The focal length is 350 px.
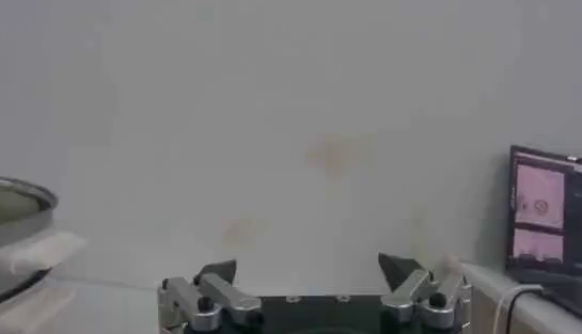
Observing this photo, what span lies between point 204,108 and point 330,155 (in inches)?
10.37

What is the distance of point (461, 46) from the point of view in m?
0.71

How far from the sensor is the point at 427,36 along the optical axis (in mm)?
705

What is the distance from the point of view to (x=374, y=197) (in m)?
0.72

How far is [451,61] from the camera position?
71.1 cm

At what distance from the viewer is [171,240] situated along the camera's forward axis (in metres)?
0.69

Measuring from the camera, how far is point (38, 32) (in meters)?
0.64

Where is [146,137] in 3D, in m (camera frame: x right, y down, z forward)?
(-0.278, -0.057, 0.674)

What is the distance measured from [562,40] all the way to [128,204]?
0.95 meters

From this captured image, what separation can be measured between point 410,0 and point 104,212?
73.2 centimetres

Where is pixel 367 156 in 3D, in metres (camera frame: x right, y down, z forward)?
(0.156, -0.021, 0.709)

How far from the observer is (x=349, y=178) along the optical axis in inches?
27.90

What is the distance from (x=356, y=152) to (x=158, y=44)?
433 millimetres

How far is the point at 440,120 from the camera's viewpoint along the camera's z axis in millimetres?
717

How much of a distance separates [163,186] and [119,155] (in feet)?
0.34

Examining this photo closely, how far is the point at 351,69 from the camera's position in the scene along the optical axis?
2.282ft

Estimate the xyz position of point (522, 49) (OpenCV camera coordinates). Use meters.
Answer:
(0.483, -0.244, 0.725)

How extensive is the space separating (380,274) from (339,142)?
0.29m
